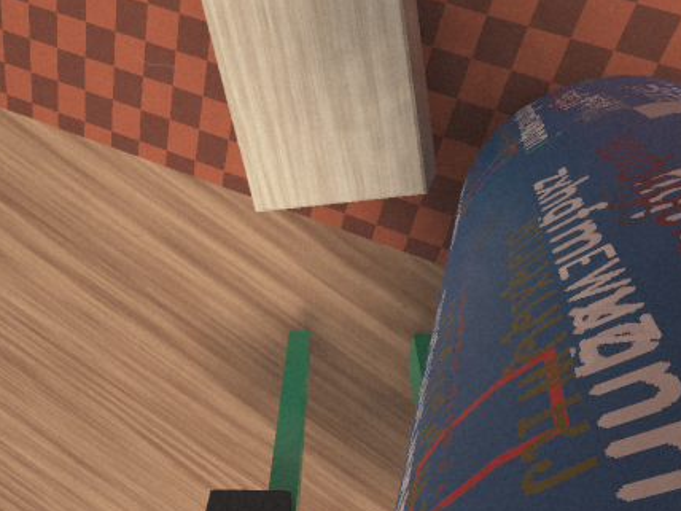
- Between the can seen at x=640, y=330 and the block seen at x=322, y=83, which is at greater depth?
- The block
- Depth of the surface at x=409, y=268 from the viewer?
- 0.145 m
- What's the camera's distance to the surface at x=276, y=257?
- 0.156 m
- distance from the surface at x=202, y=153 to the can seen at x=640, y=330?
- 0.138 m
- Between the surface at x=513, y=69 and the surface at x=339, y=379, how much farther out is the latter?
- 0.052 m
